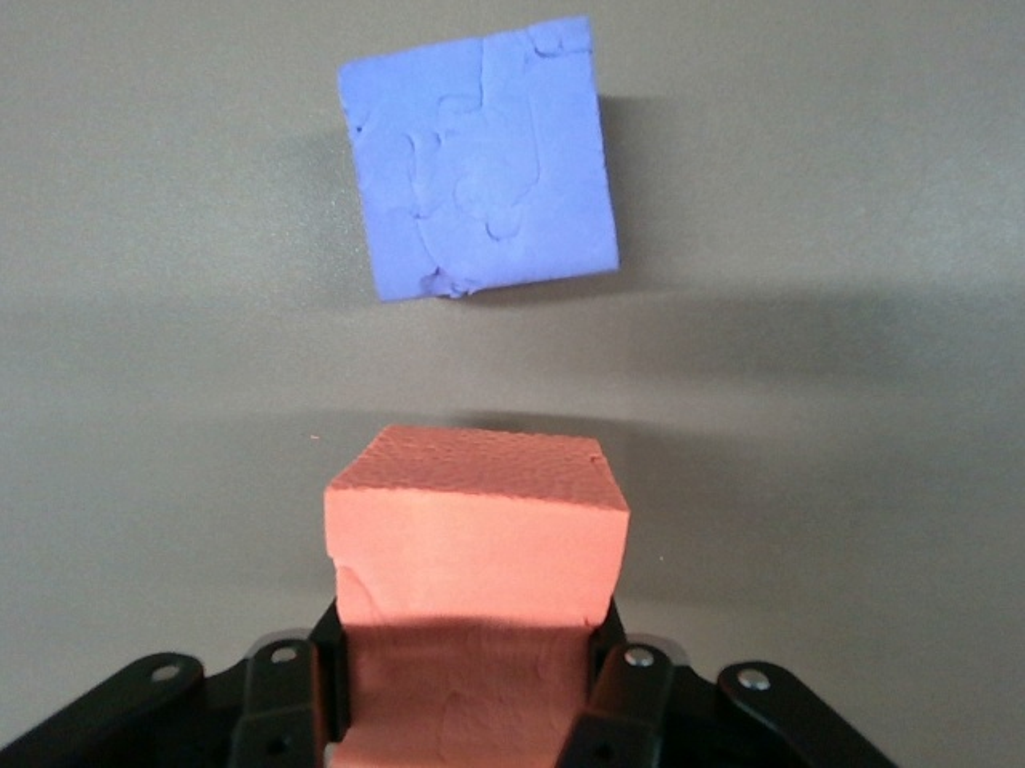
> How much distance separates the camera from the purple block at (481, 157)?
Depth: 14.9 cm.
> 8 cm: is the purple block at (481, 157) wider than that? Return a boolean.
False
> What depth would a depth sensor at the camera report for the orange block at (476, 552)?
I'd say 12.6 cm.
